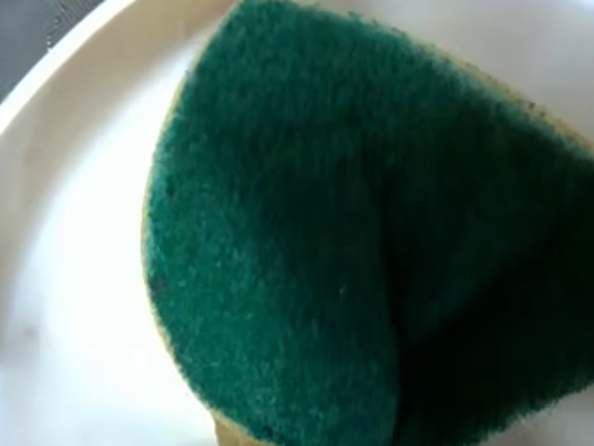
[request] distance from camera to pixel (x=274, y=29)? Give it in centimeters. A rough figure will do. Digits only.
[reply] 9
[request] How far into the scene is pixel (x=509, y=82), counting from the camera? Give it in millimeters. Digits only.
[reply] 97
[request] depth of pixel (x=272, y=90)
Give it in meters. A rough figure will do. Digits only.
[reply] 0.08
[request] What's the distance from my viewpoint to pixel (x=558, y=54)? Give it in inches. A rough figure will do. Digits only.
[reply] 4
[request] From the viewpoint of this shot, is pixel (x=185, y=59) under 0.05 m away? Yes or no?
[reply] no
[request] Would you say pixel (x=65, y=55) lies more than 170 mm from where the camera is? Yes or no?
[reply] no
